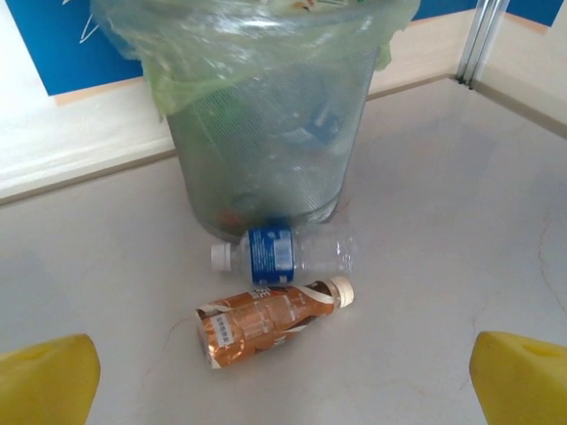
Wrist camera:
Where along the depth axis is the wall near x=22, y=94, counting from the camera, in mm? 491 millimetres.
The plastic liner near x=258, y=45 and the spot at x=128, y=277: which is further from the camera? The spot at x=128, y=277.
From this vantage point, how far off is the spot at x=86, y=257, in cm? 47.3 centimetres.
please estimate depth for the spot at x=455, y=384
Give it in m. 0.363 metres.
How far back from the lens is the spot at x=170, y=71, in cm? 32.0 centimetres.
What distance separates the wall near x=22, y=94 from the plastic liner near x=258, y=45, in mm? 376 millimetres.
